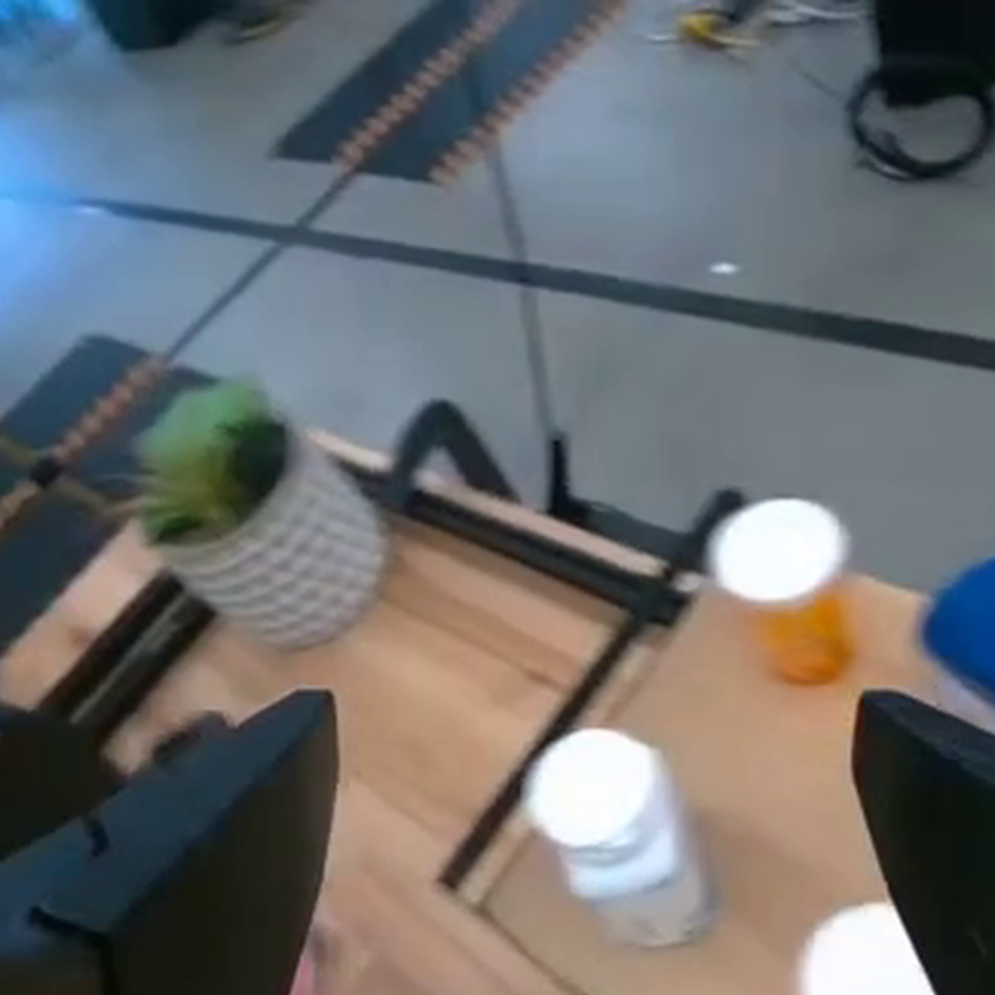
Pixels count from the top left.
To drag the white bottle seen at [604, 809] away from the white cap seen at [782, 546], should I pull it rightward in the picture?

No

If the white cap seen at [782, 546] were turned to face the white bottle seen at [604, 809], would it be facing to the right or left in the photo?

Left

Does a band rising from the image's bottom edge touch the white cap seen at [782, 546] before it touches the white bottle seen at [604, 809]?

No

